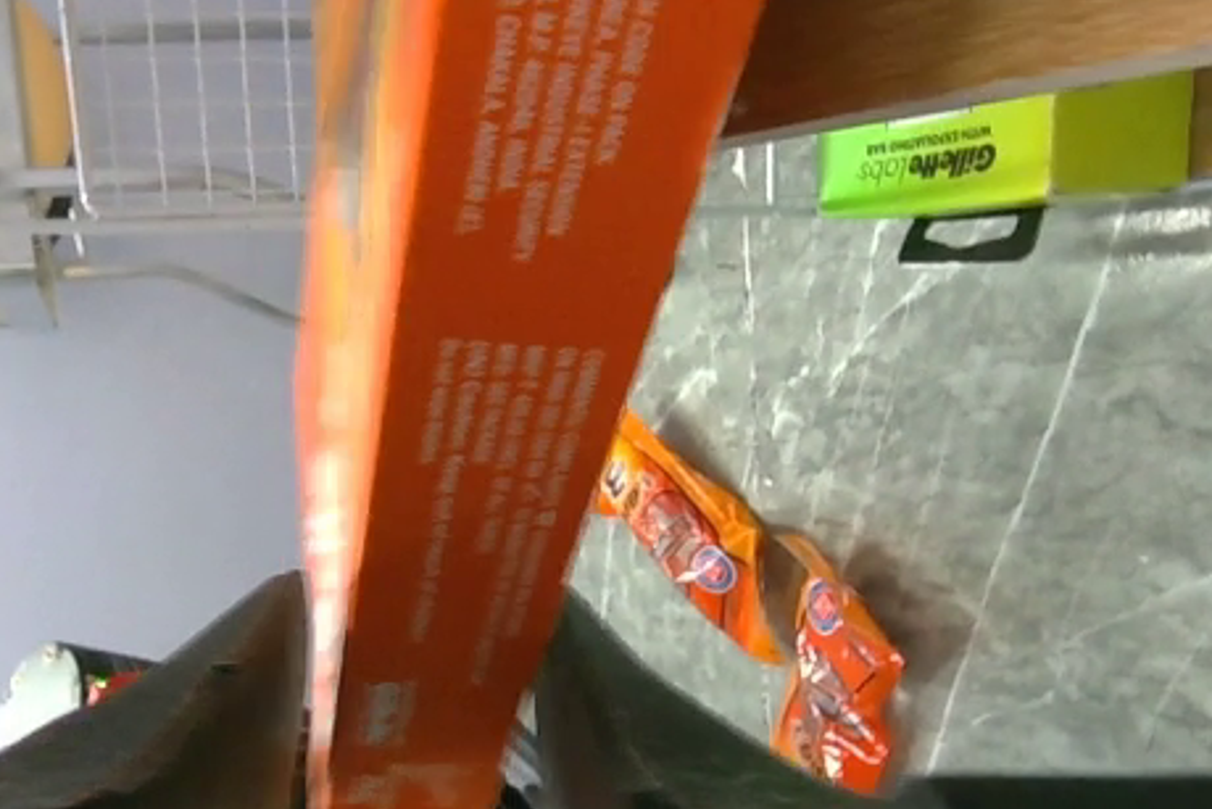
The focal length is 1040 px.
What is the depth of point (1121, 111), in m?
0.285
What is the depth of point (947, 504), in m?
0.419
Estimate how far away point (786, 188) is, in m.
0.489
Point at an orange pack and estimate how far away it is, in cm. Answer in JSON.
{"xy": [699, 530], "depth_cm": 54.6}
